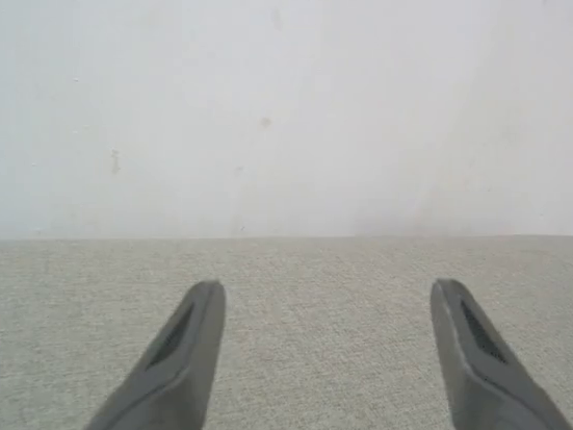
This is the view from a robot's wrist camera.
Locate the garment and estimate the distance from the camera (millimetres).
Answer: Can't see any garment
Depth check: is the point at (279, 297) in front of the white wall at (203, 15) from the camera's point of view? Write 1 for yes and 0 for no.
Answer: 1
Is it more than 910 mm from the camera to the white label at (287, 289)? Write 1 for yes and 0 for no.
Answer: Can't see any white label
